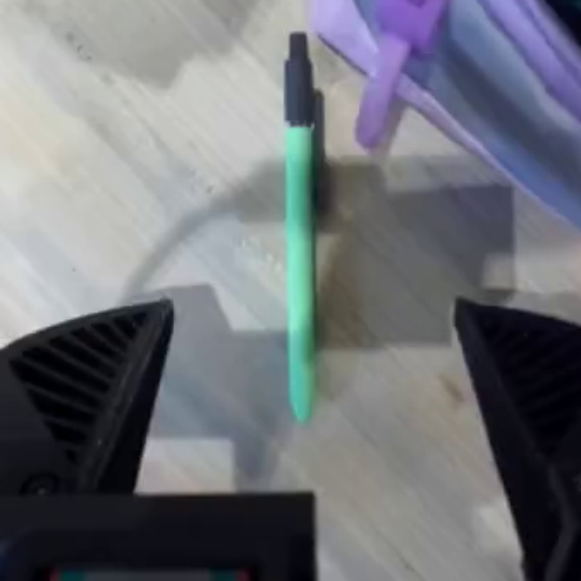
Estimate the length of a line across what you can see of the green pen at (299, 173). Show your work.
True span ≈ 14.7 cm
Endpoints: (299, 33), (299, 420)
Span in the image = 420 - 33 = 387 px
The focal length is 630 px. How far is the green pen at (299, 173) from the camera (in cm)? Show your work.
Distance from the camera = focal length × true span / span in the image = 630 × 14.7 / 387 = 23.9 cm
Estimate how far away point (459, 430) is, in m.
0.25
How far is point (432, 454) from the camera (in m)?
0.25
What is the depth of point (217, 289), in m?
0.25
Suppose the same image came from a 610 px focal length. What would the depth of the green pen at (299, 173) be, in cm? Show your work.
Distance from the camera = focal length × true span / span in the image = 610 × 14.7 / 387 = 23.2 cm
